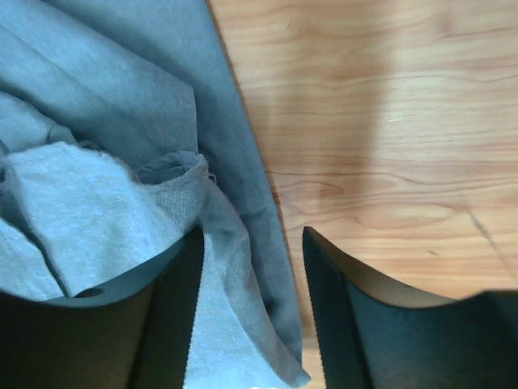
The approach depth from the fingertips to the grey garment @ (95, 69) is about 1.9 inches.
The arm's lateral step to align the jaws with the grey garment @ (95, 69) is 2.7 inches left.
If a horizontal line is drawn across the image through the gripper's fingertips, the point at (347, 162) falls above it.
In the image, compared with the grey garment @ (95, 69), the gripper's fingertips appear lower.
